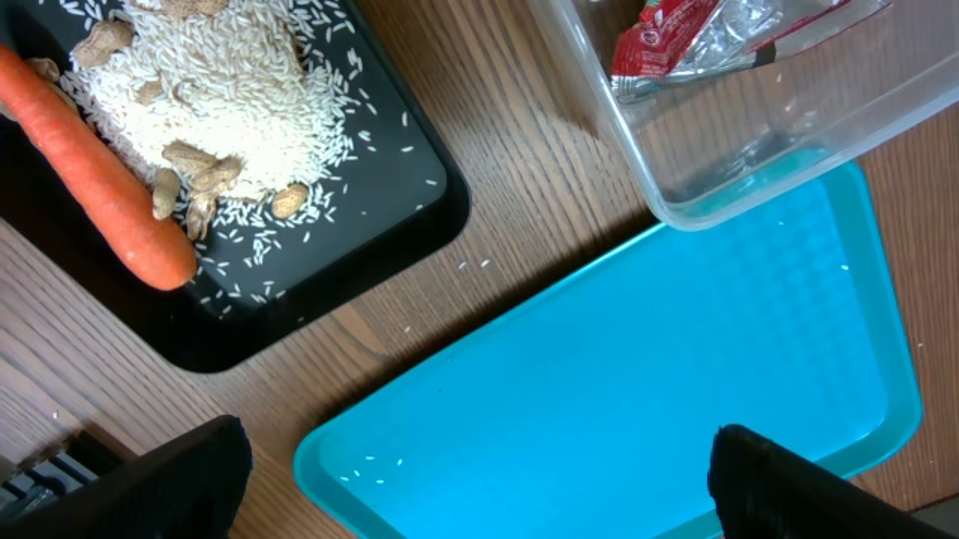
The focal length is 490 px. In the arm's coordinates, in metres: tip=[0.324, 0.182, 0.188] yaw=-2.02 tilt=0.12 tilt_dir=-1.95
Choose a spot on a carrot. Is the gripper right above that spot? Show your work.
Carrot: pixel (90, 165)
Going straight down, the gripper lands at: (438, 179)
Gap right in the image ≈ -0.163 m
Gap up in the image ≈ 0.017 m
Image right, in the arm's axes = (cos(yaw), sin(yaw)) = (cos(-2.02), sin(-2.02)) = (-0.434, -0.901)
Image up, in the arm's axes = (-sin(yaw), cos(yaw)) = (0.901, -0.434)
Move = gap right * image right + gap up * image up = -0.163 * (-0.434, -0.901) + 0.017 * (0.901, -0.434) = (0.086, 0.139) m
Goal = tip + move = (0.324, 0.182) + (0.086, 0.139) = (0.410, 0.321) m
Length of the move = sqrt(0.086^2 + 0.139^2) = 0.163 m
Lined up (within 0.02 m)? 0.163 >= 0.02, so no
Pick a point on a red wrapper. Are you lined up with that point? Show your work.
Red wrapper: pixel (658, 36)
Going straight down, the gripper lands at: (438, 179)
Gap right in the image ≈ 0.094 m
Gap up in the image ≈ 0.072 m
Image right, in the arm's axes = (cos(yaw), sin(yaw)) = (cos(-2.02), sin(-2.02)) = (-0.434, -0.901)
Image up, in the arm's axes = (-sin(yaw), cos(yaw)) = (0.901, -0.434)
Move = gap right * image right + gap up * image up = 0.094 * (-0.434, -0.901) + 0.072 * (0.901, -0.434) = (0.024, -0.116) m
Goal = tip + move = (0.324, 0.182) + (0.024, -0.116) = (0.348, 0.066) m
Length of the move = sqrt(0.024^2 + (-0.116)^2) = 0.118 m
Lined up (within 0.02 m)? 0.118 >= 0.02, so no
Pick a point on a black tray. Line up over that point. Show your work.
Black tray: pixel (331, 270)
Going straight down, the gripper lands at: (438, 179)
Gap right in the image ≈ -0.063 m
Gap up in the image ≈ -0.053 m
Image right, in the arm's axes = (cos(yaw), sin(yaw)) = (cos(-2.02), sin(-2.02)) = (-0.434, -0.901)
Image up, in the arm's axes = (-sin(yaw), cos(yaw)) = (0.901, -0.434)
Move = gap right * image right + gap up * image up = -0.063 * (-0.434, -0.901) + (-0.053) * (0.901, -0.434) = (-0.020, 0.080) m
Goal = tip + move = (0.324, 0.182) + (-0.020, 0.080) = (0.304, 0.262) m
Length of the move = sqrt((-0.020)^2 + 0.080^2) = 0.082 m
Already lined up (within 0.02 m)? 0.082 >= 0.02, so no
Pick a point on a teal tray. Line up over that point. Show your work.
Teal tray: pixel (645, 373)
Going straight down, the gripper lands at: (438, 179)
Gap right in the image ≈ 0.143 m
Gap up in the image ≈ -0.144 m
Image right, in the arm's axes = (cos(yaw), sin(yaw)) = (cos(-2.02), sin(-2.02)) = (-0.434, -0.901)
Image up, in the arm's axes = (-sin(yaw), cos(yaw)) = (0.901, -0.434)
Move = gap right * image right + gap up * image up = 0.143 * (-0.434, -0.901) + (-0.144) * (0.901, -0.434) = (-0.192, -0.066) m
Goal = tip + move = (0.324, 0.182) + (-0.192, -0.066) = (0.132, 0.116) m
Length of the move = sqrt((-0.192)^2 + (-0.066)^2) = 0.203 m
Already lined up (within 0.02 m)? 0.203 >= 0.02, so no
